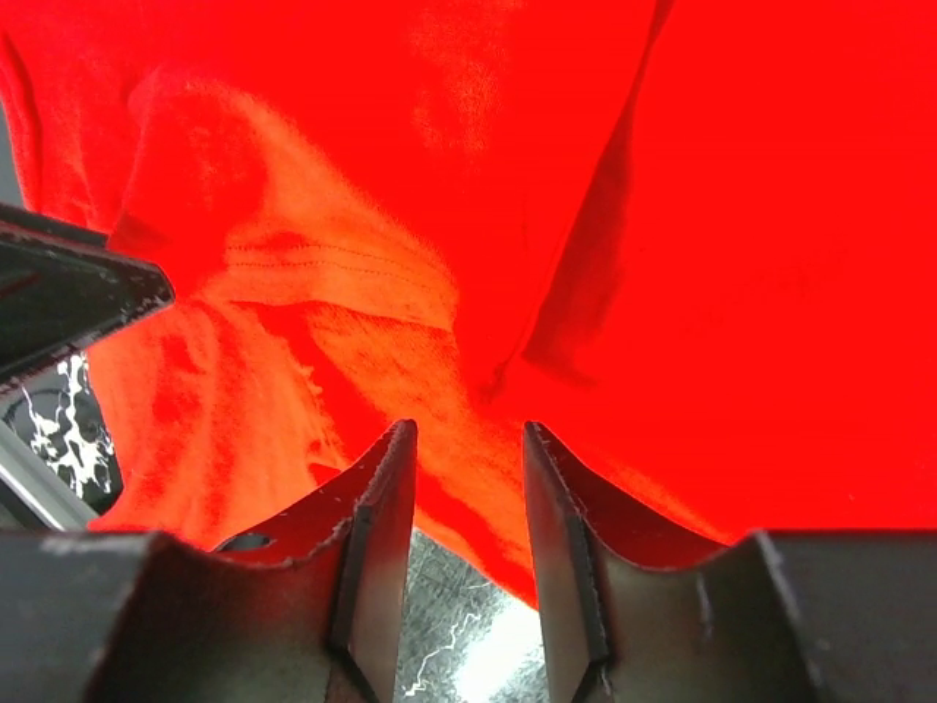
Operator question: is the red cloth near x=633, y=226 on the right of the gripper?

Yep

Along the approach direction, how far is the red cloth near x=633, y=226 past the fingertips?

Roughly 3.8 centimeters

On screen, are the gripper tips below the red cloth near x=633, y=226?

Yep

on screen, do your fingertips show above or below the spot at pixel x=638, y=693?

Above

